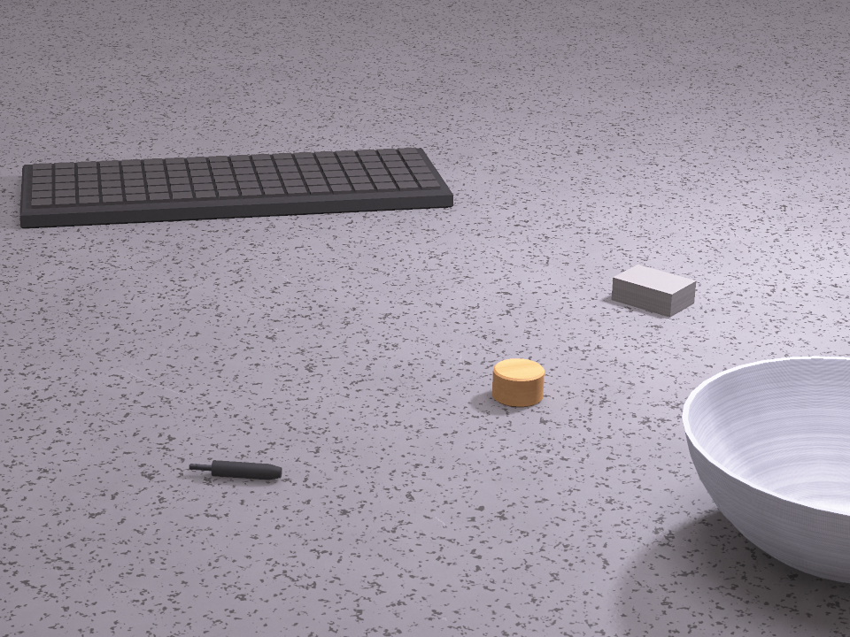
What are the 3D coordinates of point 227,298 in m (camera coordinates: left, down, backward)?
(0.145, -0.015, -1.216)

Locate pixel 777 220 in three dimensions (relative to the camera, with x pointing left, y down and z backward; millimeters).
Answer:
(-297, -82, -1397)

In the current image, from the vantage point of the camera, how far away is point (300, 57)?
6.142 ft

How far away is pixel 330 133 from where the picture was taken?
160.4cm

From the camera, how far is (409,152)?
1.495m

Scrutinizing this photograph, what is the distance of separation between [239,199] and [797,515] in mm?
683

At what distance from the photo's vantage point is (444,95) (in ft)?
5.689

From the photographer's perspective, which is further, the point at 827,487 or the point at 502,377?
the point at 502,377

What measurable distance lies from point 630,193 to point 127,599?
0.738 meters

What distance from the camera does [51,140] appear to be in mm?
1565

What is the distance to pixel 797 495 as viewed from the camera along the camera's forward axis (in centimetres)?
94.8

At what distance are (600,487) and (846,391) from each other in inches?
6.11

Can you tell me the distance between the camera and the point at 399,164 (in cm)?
146.3

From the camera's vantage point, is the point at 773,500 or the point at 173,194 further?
the point at 173,194

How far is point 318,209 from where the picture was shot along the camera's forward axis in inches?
54.54

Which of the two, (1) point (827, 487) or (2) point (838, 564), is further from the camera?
(1) point (827, 487)

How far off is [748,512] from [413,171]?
66.9 centimetres

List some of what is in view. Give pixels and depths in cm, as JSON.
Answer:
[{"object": "cylinder", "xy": [518, 382], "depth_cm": 105.1}, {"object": "keyboard", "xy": [229, 187], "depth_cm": 139.7}]
